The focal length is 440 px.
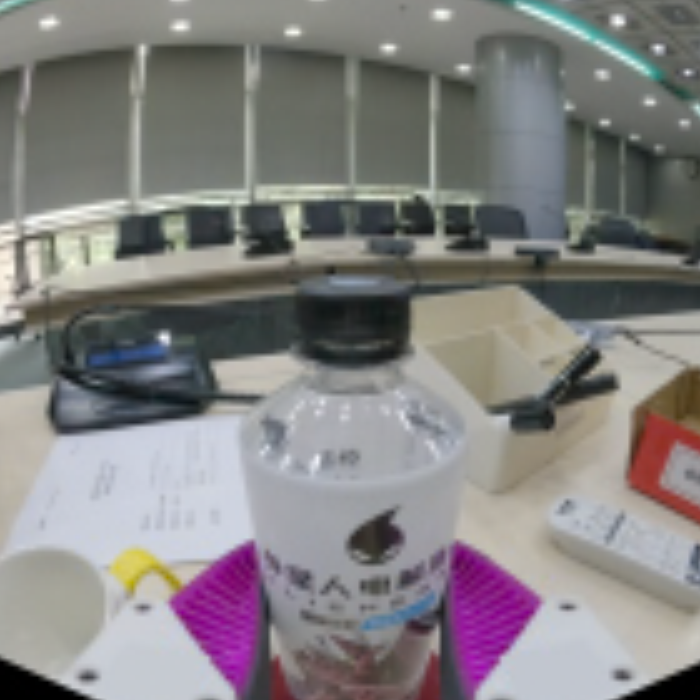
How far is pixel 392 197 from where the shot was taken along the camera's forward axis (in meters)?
5.677

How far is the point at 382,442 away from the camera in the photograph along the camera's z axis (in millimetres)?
96

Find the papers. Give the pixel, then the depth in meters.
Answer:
(137, 487), 0.325 meters

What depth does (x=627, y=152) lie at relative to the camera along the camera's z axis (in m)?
7.252

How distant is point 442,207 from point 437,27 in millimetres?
2736

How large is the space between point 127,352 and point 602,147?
9235 millimetres

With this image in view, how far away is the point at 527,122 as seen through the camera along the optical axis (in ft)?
12.336

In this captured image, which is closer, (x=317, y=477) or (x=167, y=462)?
(x=317, y=477)

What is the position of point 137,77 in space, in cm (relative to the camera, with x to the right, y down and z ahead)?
(-234.6, -304.5, 367.0)

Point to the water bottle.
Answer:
(352, 517)

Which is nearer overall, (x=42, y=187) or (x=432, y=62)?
(x=42, y=187)

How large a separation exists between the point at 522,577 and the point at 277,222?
4926 millimetres

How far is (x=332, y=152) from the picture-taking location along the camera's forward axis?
5104 millimetres

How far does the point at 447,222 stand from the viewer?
590.1 centimetres

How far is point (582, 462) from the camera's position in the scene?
1.173 ft

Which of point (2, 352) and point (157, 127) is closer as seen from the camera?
point (2, 352)

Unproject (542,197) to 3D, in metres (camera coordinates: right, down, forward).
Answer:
(1.965, -1.594, 3.997)

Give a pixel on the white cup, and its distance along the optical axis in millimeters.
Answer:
[37, 602], 136 millimeters

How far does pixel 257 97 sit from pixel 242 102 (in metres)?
0.198

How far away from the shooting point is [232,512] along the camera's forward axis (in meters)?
0.303
